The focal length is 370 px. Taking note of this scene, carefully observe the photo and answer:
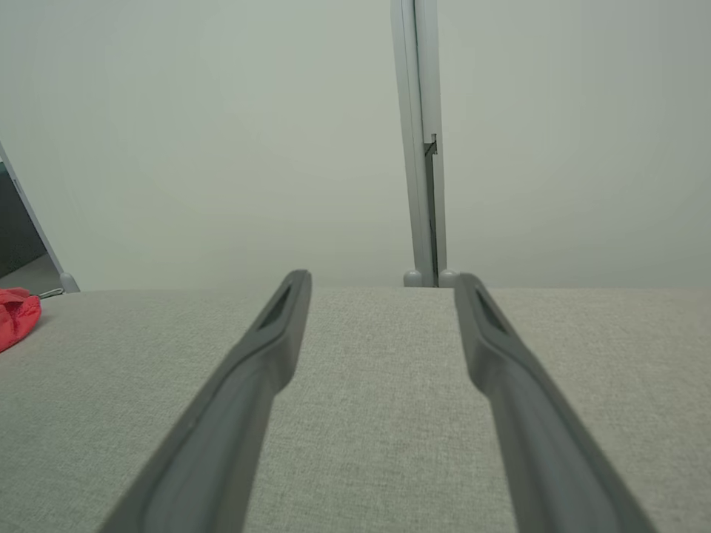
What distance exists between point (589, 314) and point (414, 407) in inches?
8.07

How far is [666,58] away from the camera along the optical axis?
17.77 inches

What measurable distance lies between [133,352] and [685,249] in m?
0.801

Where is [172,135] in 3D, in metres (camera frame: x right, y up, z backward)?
(-0.368, 0.264, -0.750)

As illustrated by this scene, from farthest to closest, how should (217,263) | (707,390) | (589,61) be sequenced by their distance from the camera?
1. (217,263)
2. (589,61)
3. (707,390)

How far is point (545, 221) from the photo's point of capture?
602 millimetres

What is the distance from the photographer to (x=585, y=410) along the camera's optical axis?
228mm

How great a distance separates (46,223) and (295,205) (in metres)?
0.732

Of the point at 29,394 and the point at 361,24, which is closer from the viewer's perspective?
the point at 29,394

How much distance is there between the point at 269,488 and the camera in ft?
0.723

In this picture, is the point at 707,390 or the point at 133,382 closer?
the point at 707,390

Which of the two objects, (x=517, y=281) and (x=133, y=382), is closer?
(x=133, y=382)

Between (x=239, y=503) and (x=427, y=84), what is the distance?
62.4cm

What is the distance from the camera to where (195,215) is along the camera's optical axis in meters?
0.823

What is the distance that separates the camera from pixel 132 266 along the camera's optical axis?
0.957m

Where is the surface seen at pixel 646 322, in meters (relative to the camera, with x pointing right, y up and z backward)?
(0.265, -0.051, -0.303)

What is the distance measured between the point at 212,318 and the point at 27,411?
0.173m

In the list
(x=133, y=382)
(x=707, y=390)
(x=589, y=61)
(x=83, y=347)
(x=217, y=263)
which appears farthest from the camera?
(x=217, y=263)

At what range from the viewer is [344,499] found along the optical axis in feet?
0.677

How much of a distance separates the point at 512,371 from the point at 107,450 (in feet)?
1.014

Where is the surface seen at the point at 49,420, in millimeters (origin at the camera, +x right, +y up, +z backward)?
(-250, -127, -307)

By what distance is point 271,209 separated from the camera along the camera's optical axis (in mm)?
756

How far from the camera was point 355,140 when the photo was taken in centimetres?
64.2
